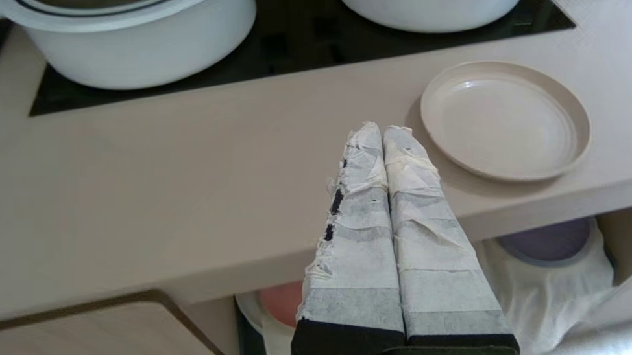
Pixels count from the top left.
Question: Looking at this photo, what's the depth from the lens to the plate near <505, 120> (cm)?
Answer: 51.6

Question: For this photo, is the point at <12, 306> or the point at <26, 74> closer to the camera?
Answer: point at <12, 306>

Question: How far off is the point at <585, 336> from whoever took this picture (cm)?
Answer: 114.7

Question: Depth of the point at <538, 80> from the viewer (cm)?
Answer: 54.0

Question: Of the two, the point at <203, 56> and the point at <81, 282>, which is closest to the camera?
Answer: point at <81, 282>

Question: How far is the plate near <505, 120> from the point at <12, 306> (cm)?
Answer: 57.4

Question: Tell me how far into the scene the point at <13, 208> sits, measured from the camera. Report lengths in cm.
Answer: 49.7

